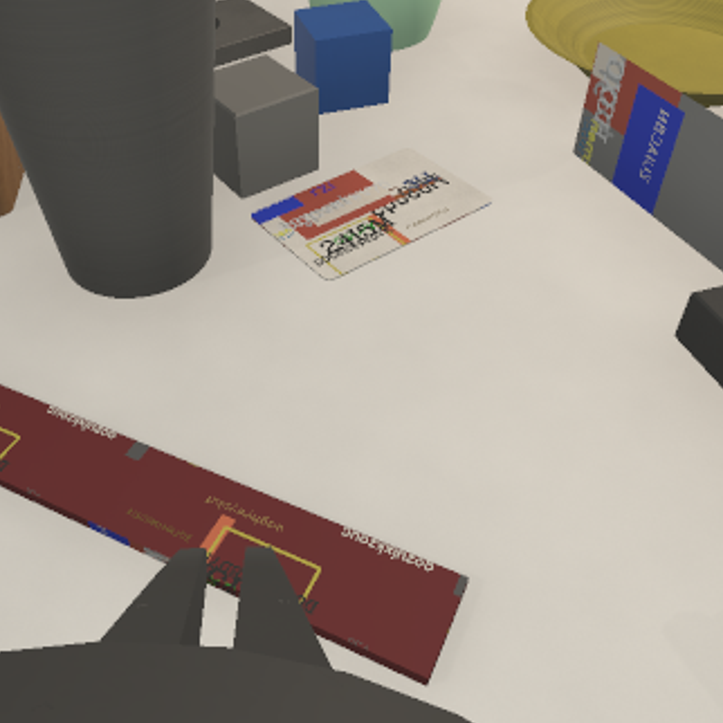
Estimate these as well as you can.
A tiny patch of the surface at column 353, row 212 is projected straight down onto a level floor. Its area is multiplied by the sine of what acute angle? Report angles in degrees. 90
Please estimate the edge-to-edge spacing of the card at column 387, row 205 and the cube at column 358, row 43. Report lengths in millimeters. 43
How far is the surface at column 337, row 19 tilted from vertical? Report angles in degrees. 90
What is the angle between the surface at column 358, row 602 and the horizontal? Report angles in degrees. 0
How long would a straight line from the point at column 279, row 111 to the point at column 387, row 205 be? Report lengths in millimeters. 58
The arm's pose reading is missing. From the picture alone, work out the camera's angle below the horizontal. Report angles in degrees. 45
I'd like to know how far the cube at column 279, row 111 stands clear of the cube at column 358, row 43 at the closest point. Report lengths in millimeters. 27
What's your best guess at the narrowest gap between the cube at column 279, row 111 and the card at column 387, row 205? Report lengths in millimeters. 9
